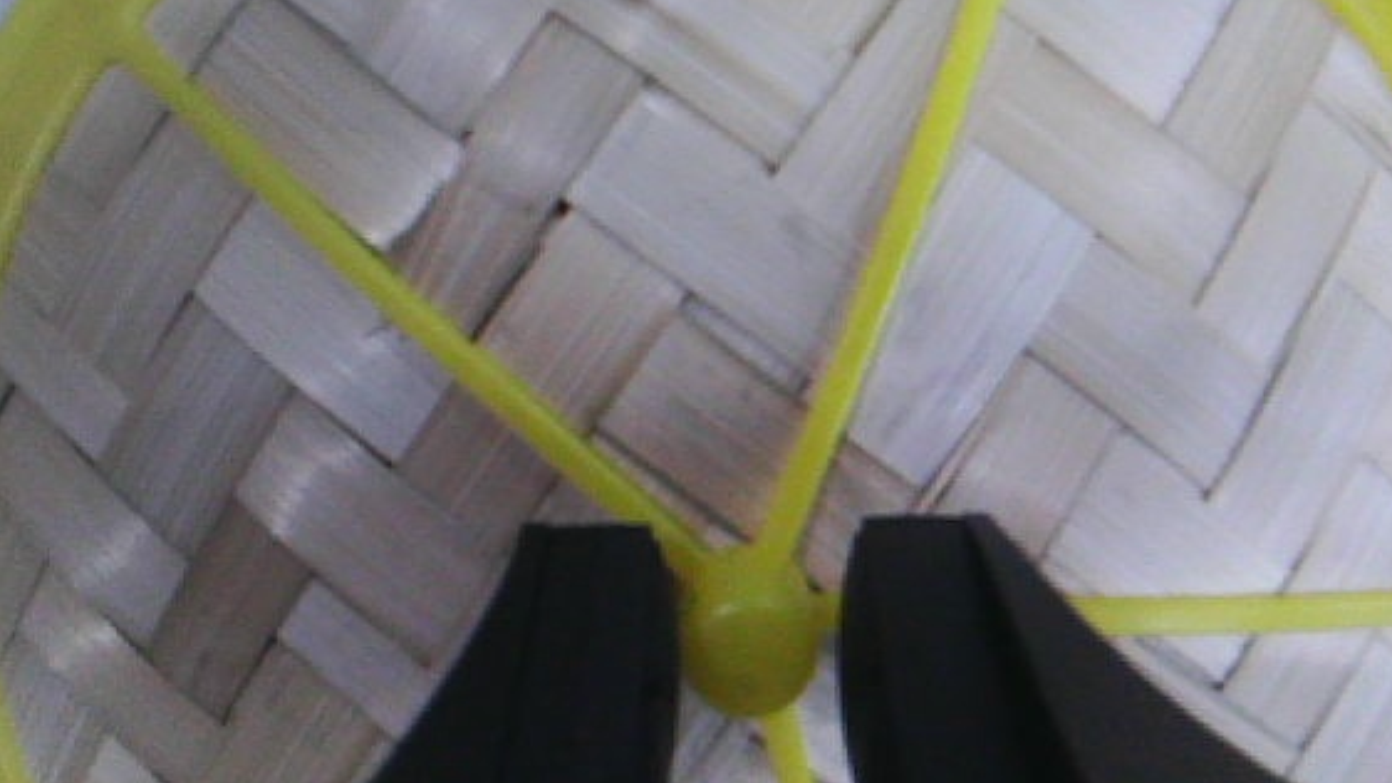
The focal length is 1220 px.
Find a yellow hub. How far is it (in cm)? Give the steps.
Position in the image: (751, 608)
Endpoints: (751, 548), (751, 714)
Size in the image = 714 - 548 = 166 px
True size ≈ 1.6 cm
Depth = focal length × true size / size in the image = 1220 × 1.6 / 166 = 11.8 cm
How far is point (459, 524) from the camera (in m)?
0.135
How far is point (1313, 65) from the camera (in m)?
0.145
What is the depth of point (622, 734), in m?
0.084
